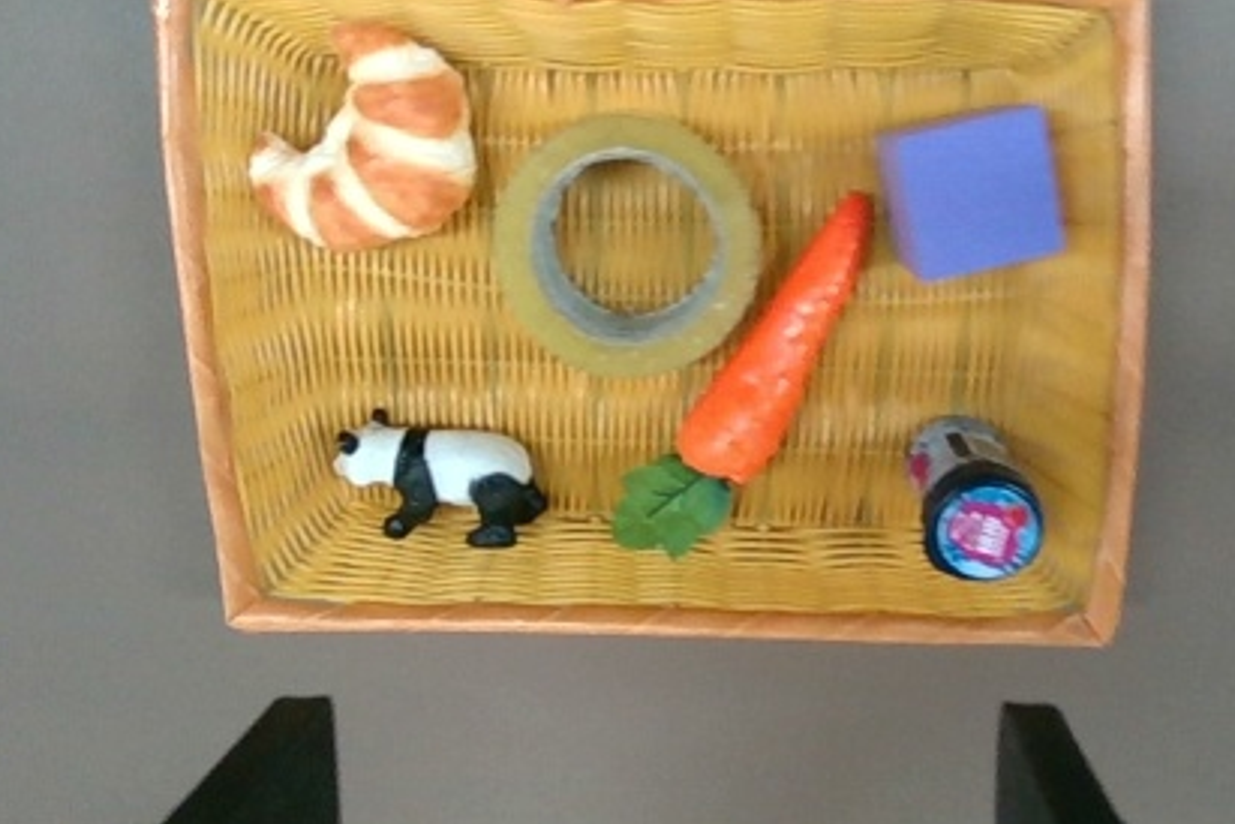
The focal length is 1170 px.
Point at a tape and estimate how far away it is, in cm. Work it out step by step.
Position in the image: (620, 344)
Endpoints: (534, 151), (721, 338)
Size in the image = √((721 − 534)² + (338 − 151)²) = 264 px
Actual size ≈ 11.0 cm
Distance from the camera = focal length × actual size / size in the image = 1170 × 11.0 / 264 = 48.8 cm
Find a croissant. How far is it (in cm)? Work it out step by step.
Position in the image: (386, 172)
Endpoints: (312, 241), (441, 56)
Size in the image = √((441 − 312)² + (241 − 56)²) = 226 px
Actual size ≈ 9.6 cm
Distance from the camera = focal length × actual size / size in the image = 1170 × 9.6 / 226 = 49.7 cm
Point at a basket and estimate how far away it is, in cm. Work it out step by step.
Position in the image: (785, 67)
Endpoints: (182, 293), (1143, 311)
Size in the image = √((1143 − 182)² + (311 − 293)²) = 961 px
Actual size ≈ 39.9 cm
Distance from the camera = focal length × actual size / size in the image = 1170 × 39.9 / 961 = 48.6 cm
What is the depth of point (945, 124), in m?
0.47
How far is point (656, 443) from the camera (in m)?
0.56
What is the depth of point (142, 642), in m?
0.58
